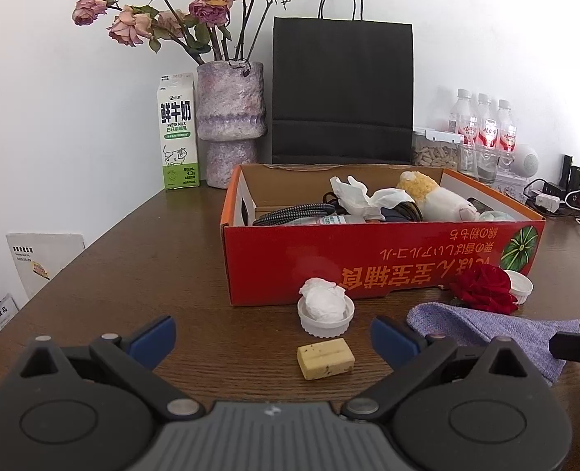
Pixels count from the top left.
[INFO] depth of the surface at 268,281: 23.0 cm
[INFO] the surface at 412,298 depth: 24.9 cm
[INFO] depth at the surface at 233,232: 20.9 cm
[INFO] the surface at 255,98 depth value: 51.1 cm
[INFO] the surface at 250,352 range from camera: 19.6 cm
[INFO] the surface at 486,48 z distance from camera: 51.3 cm
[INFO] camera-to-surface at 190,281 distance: 27.7 cm
